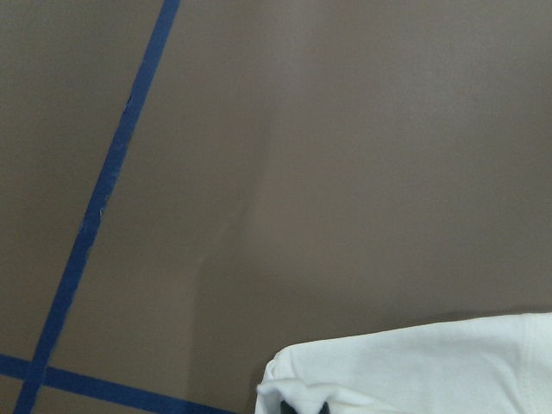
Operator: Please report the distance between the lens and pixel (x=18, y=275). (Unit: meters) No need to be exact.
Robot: 0.22 meters.
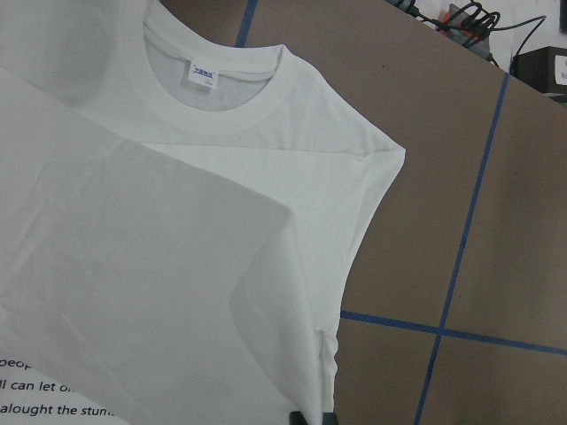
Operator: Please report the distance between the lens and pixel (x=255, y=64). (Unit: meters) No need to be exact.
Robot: 0.46 meters.
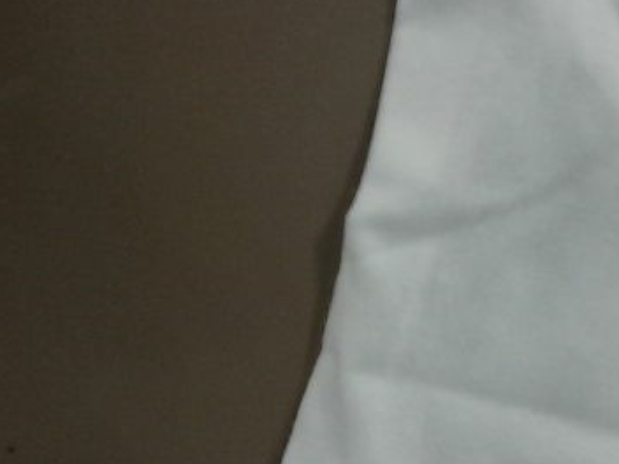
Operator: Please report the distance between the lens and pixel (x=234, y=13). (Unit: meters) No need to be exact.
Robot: 0.14 meters.
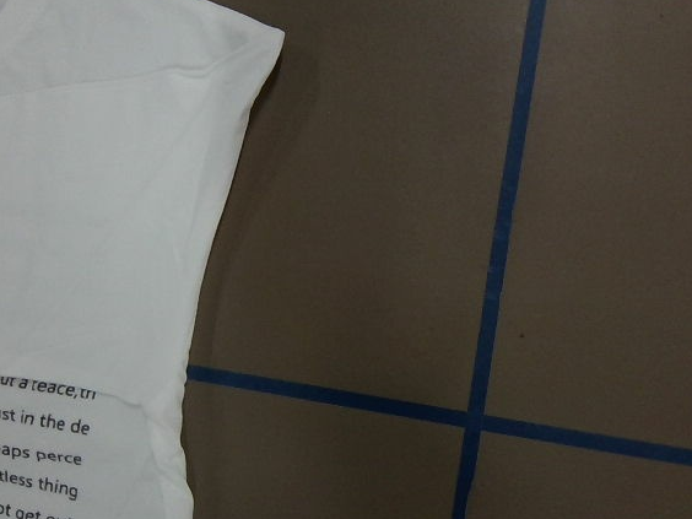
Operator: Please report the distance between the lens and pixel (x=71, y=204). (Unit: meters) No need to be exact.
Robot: 0.39 meters.
